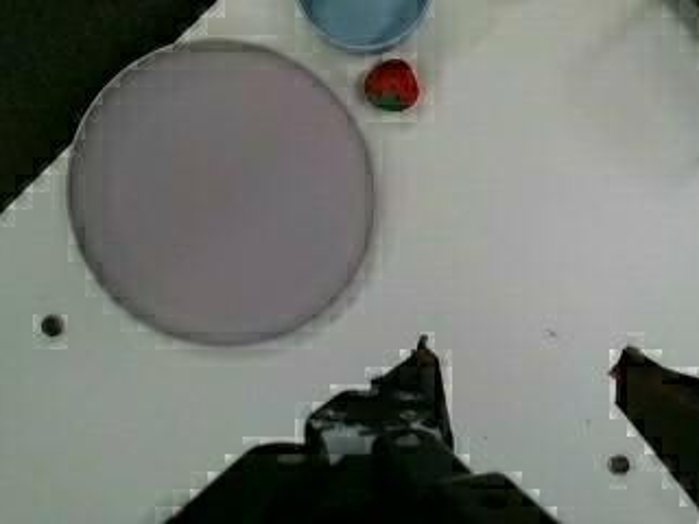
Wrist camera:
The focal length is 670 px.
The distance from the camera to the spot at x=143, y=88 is 53.4 centimetres.
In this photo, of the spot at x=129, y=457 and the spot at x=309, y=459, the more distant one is the spot at x=129, y=457.
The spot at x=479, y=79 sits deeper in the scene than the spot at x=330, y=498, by 44.8 centimetres.
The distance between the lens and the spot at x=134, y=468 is 56.6 centimetres.
